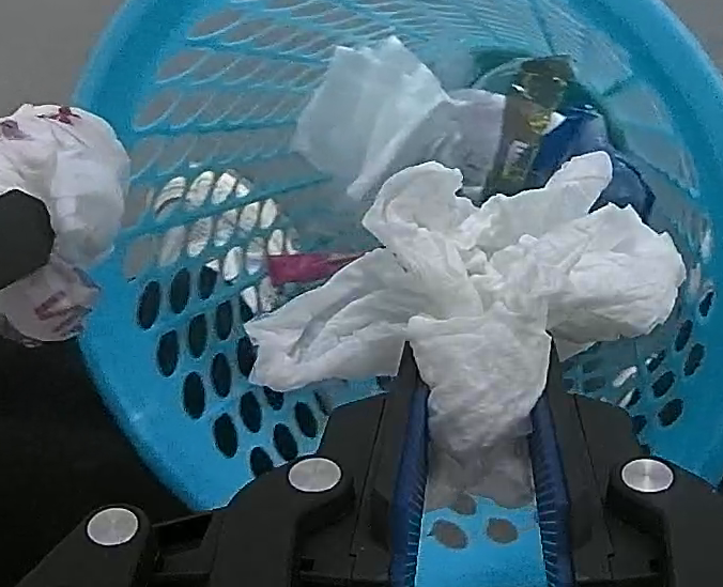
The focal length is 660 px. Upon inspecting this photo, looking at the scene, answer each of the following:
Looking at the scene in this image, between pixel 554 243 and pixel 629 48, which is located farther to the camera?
pixel 629 48

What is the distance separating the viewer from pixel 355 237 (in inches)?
15.14

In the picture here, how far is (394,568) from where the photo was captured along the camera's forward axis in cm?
7.3

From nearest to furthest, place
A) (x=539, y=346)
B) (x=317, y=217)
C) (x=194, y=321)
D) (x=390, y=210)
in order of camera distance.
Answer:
1. (x=539, y=346)
2. (x=390, y=210)
3. (x=194, y=321)
4. (x=317, y=217)

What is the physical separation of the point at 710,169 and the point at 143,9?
194 mm

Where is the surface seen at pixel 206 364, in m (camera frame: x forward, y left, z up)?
(0.312, 0.075, -0.035)

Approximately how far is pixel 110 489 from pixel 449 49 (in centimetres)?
29.8

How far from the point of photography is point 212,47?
252mm

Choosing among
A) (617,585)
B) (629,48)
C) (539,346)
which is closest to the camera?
(617,585)

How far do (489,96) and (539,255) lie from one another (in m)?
0.244

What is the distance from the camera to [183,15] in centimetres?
21.6

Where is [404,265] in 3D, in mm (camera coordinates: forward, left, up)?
(125, -8, 5)

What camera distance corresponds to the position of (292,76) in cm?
32.3

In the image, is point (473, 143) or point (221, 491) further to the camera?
point (473, 143)

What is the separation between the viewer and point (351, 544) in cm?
7.6

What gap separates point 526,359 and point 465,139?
248 millimetres

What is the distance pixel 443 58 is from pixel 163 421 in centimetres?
24.6

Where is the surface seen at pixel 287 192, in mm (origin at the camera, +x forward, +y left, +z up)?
(371, 43, 56)

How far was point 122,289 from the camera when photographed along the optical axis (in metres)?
0.280

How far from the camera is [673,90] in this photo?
0.523ft

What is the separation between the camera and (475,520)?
27.7 centimetres

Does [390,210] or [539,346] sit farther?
[390,210]

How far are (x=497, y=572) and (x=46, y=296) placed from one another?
19.5cm
